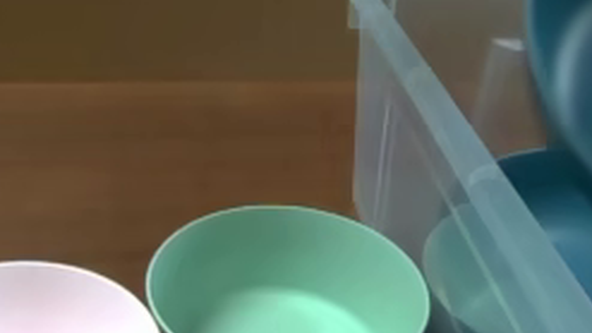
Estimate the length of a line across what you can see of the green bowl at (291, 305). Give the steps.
Real span: about 11.7 cm
Opposite edges: (146, 293), (428, 315)
Span in the image = sqrt((428 - 146)^2 + (315 - 293)^2) = 283 px
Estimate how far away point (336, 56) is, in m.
0.629
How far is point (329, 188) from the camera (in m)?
0.491
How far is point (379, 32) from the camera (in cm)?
35.2
